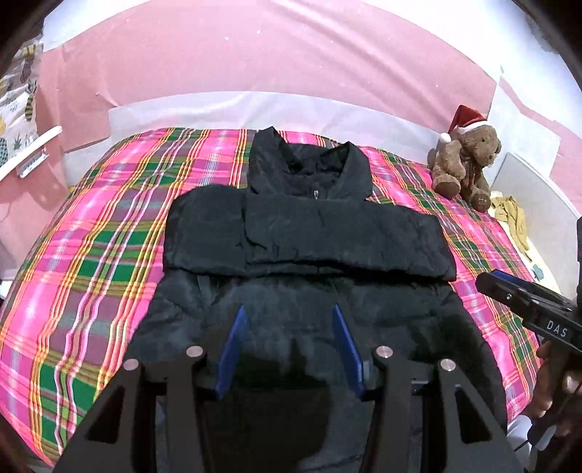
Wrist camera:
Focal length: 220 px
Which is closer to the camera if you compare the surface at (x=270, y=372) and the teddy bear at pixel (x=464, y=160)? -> the surface at (x=270, y=372)
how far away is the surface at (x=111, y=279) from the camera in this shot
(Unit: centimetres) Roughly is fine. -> about 25 centimetres
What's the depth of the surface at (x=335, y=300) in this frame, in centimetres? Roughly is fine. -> about 27 centimetres
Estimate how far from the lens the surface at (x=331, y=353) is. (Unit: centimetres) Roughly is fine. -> about 21 centimetres
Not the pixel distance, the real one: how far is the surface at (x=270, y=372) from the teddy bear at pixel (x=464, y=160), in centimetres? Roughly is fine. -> about 99 centimetres
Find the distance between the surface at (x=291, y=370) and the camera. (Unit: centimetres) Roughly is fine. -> about 19 centimetres
